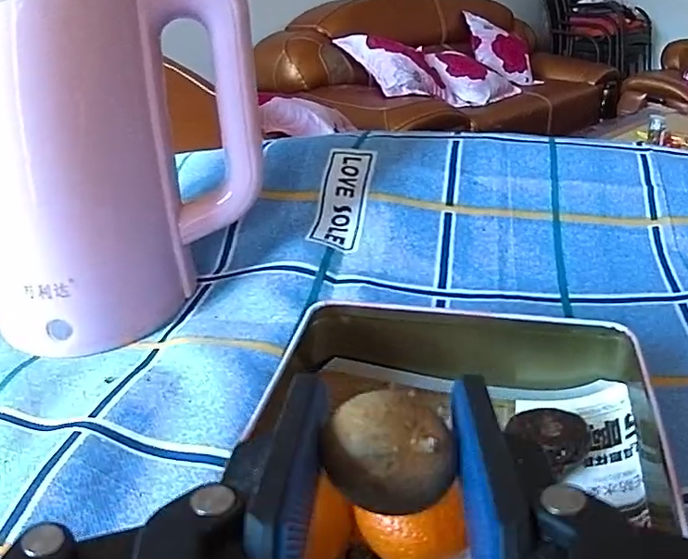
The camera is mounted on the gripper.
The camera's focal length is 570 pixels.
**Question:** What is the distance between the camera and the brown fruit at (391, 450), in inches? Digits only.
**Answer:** 4.0

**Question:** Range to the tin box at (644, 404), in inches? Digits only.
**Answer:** 7.9

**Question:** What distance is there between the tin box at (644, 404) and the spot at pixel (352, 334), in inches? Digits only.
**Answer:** 5.5

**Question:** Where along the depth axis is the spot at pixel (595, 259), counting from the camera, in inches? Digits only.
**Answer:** 14.1

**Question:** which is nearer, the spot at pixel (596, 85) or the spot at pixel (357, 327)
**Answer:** spot at pixel (357, 327)

